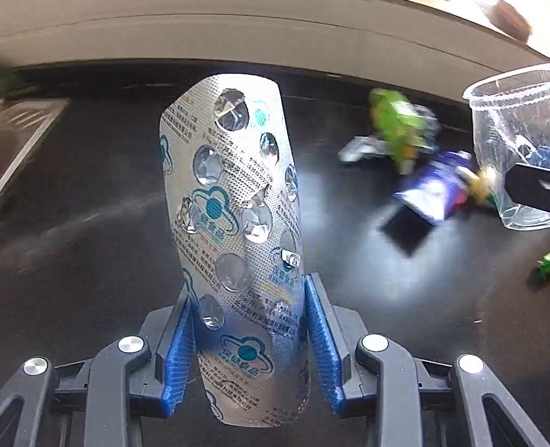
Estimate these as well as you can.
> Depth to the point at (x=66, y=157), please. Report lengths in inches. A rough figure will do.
Depth: 14 inches.
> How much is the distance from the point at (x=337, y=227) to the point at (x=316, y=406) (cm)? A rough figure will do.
They're about 17 centimeters apart.
